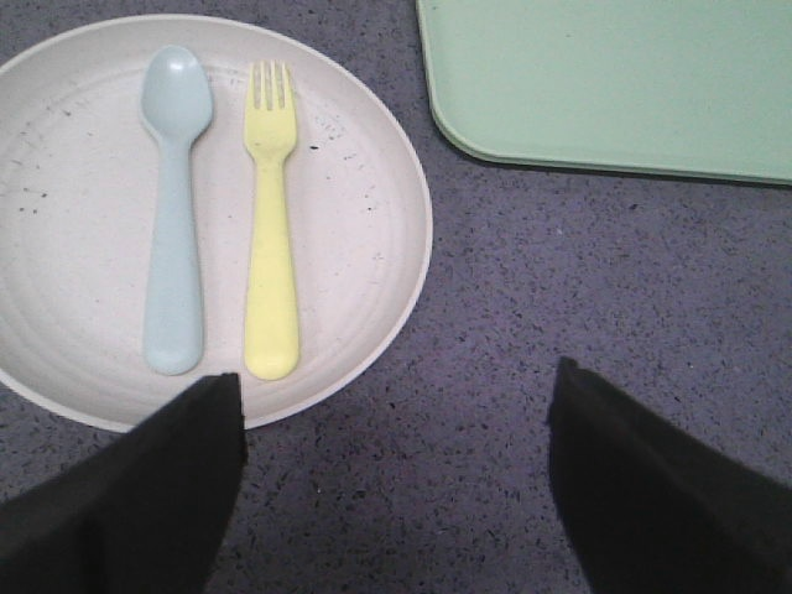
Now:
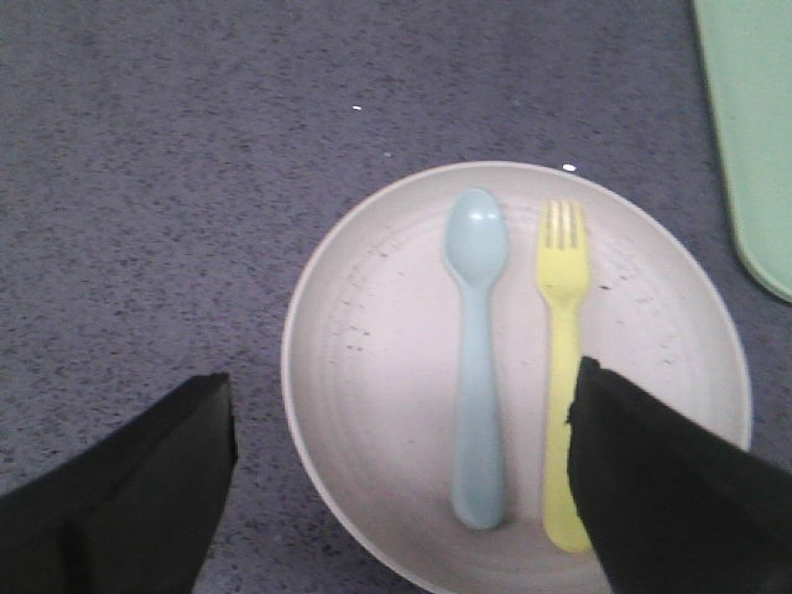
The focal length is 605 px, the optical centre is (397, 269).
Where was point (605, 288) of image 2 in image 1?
[314, 148]
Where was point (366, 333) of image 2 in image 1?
[43, 195]
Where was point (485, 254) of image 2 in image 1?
[185, 110]
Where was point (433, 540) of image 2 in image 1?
[119, 392]
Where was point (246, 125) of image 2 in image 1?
out of view
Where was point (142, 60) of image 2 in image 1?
out of view
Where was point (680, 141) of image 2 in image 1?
[387, 25]
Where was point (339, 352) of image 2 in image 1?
[9, 213]
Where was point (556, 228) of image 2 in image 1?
[261, 88]
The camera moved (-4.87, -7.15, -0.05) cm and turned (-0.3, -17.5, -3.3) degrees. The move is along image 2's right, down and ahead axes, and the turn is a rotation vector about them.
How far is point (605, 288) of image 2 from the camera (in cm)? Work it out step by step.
In image 1: (314, 148)
Lens distortion: small
With the camera's turn undone = (314, 148) rotated by (0.3, 17.5, 3.3) degrees = (508, 145)
Disparity in y = 145 − 288 = -143 px
Pixels from centre = 145 − 269 = -124 px
Depth = (focal length × move down − pixels from centre × move ahead) ÷ disparity = (605 × (-7.15) − (-124) × (-0.05)) ÷ (-143) = (-4325.75 − 6.2) ÷ (-143) = -4331.95 ÷ (-143) = 30.3 cm
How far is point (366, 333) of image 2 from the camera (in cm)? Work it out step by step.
In image 1: (43, 195)
Lens distortion: small
With the camera's turn undone = (43, 195) rotated by (0.3, 17.5, 3.3) degrees = (263, 187)
Disparity in y = 187 − 333 = -146 px
Pixels from centre = 187 − 269 = -82 px
Depth = (focal length × move down − pixels from centre × move ahead) ÷ disparity = (605 × (-7.15) − (-82) × (-0.05)) ÷ (-146) = (-4325.75 − 4.1) ÷ (-146) = -4329.85 ÷ (-146) = 29.7 cm
